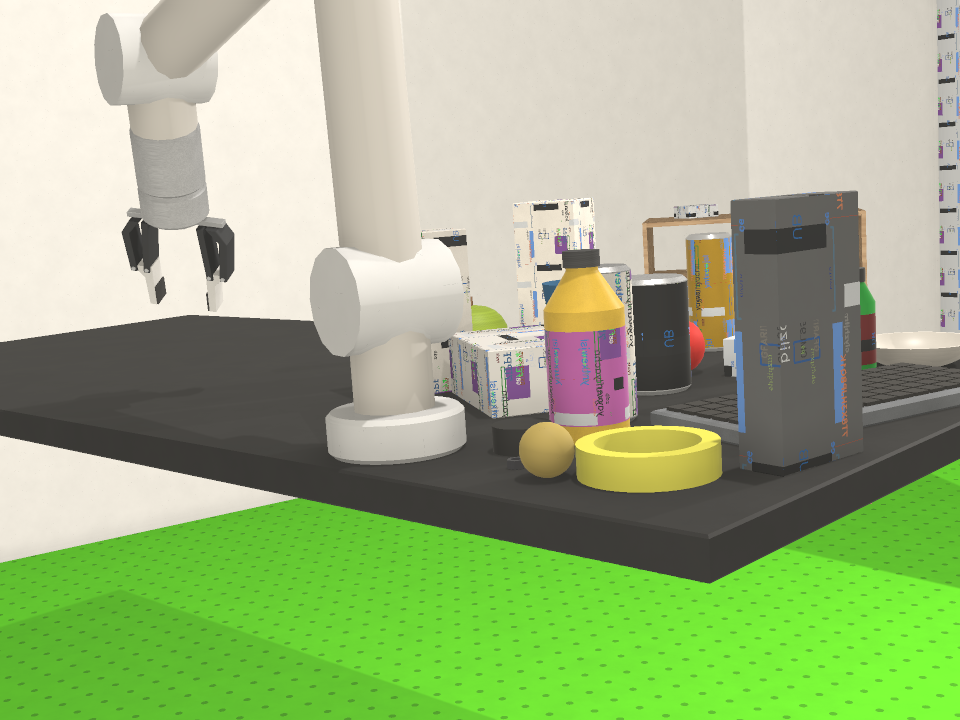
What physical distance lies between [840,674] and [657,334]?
120.4cm

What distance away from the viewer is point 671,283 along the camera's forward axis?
1159mm

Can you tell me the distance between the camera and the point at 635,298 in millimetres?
1161

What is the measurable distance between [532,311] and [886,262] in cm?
393.3

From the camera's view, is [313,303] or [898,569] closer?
[313,303]

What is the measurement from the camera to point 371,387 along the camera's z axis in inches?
38.32

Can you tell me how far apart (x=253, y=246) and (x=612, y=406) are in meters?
2.604

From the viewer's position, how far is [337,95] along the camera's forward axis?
0.950 meters

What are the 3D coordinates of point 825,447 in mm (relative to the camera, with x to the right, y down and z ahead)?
(242, 61, 867)

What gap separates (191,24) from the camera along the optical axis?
1102mm

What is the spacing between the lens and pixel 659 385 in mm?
1169

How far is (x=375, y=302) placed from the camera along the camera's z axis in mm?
938

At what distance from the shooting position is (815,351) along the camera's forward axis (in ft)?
2.796

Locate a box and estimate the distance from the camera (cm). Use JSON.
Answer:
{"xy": [797, 330], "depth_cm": 83.8}

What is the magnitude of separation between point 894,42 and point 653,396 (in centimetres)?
422.4

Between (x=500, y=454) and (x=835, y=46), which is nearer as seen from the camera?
(x=500, y=454)

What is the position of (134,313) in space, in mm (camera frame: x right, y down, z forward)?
(-915, -123, 3276)

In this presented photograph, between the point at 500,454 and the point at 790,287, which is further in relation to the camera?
the point at 500,454

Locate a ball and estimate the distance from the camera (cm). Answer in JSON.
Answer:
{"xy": [546, 449], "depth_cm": 86.2}
